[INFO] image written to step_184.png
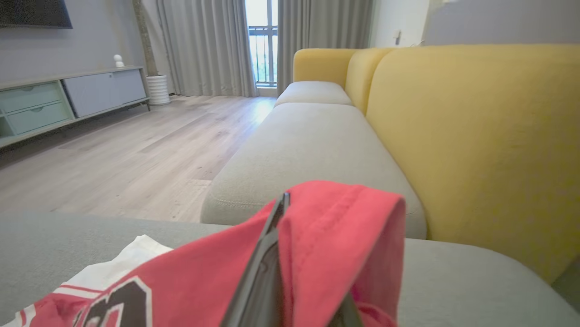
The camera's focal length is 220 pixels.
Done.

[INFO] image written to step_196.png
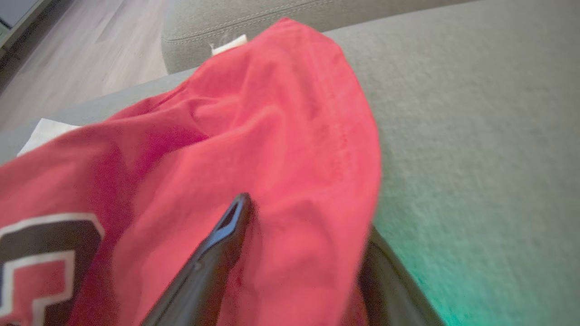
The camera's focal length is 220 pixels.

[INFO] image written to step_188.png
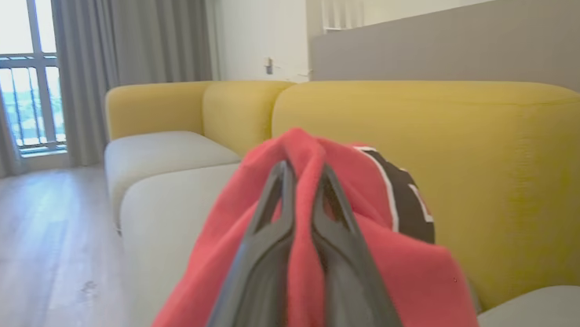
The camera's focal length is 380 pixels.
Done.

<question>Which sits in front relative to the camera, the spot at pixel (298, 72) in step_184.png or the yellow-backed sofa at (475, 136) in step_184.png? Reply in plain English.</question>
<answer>Depth-wise, of the spot at pixel (298, 72) in step_184.png and the yellow-backed sofa at (475, 136) in step_184.png, the nearer is the yellow-backed sofa at (475, 136) in step_184.png.</answer>
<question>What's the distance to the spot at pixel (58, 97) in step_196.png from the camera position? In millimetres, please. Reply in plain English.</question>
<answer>The range from the camera to the spot at pixel (58, 97) in step_196.png is 1089 mm.</answer>
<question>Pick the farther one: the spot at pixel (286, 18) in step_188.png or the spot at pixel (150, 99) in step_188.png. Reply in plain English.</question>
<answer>Of the spot at pixel (286, 18) in step_188.png and the spot at pixel (150, 99) in step_188.png, the camera is farther from the spot at pixel (150, 99) in step_188.png.</answer>
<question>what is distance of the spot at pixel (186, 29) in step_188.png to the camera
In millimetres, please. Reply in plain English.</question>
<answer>The estimated depth of the spot at pixel (186, 29) in step_188.png from the camera is 3376 mm.</answer>
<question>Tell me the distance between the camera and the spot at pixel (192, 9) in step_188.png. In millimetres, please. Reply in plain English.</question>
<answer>In camera coordinates, the spot at pixel (192, 9) in step_188.png has a depth of 3372 mm.</answer>
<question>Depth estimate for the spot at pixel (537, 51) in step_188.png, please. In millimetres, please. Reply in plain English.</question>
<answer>By my estimate, the spot at pixel (537, 51) in step_188.png is 898 mm from the camera.</answer>
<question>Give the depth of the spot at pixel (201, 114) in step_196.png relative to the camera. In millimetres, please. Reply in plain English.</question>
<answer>In camera coordinates, the spot at pixel (201, 114) in step_196.png has a depth of 146 mm.</answer>
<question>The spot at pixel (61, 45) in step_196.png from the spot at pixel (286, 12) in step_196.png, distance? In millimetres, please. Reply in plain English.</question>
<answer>A string stretched from the spot at pixel (61, 45) in step_196.png to the spot at pixel (286, 12) in step_196.png would measure 2036 mm.</answer>
